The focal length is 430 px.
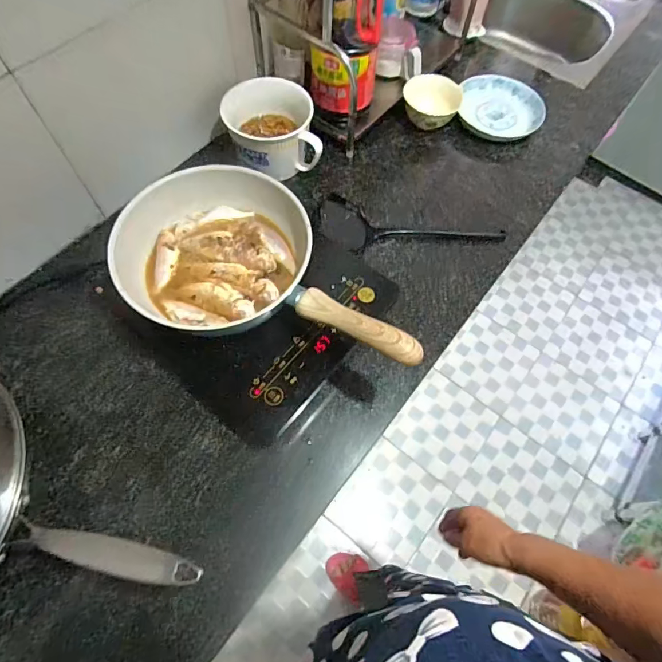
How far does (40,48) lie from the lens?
0.531 m

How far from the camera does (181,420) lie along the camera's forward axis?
58.2 cm

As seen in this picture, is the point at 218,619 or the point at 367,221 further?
the point at 367,221

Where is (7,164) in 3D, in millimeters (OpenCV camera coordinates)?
(-444, -229, 589)

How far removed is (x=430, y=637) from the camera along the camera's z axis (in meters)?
0.249

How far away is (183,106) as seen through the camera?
73.9cm

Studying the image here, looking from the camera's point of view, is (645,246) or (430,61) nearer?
(430,61)

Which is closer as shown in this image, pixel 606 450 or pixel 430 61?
pixel 430 61

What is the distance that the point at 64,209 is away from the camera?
684 millimetres

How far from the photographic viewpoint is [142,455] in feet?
1.846

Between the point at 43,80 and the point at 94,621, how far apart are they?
0.663m

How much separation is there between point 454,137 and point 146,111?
561 millimetres

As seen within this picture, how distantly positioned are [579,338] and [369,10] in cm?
133.3

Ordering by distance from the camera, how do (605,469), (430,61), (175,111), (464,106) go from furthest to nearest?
(605,469)
(430,61)
(464,106)
(175,111)

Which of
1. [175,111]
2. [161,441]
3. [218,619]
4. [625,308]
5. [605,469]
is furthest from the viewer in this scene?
[625,308]

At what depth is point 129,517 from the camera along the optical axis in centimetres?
52.6

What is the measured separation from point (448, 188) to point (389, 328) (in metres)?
0.434

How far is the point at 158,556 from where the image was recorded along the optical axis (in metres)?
0.402

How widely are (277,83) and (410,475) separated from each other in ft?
3.734

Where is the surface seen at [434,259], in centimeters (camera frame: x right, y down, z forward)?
(17.3, -11.9, 71.3)

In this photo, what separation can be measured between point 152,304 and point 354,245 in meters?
0.328

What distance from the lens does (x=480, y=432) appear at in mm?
1425

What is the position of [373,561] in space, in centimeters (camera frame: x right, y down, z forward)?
(12.3, 66.7, 124.1)
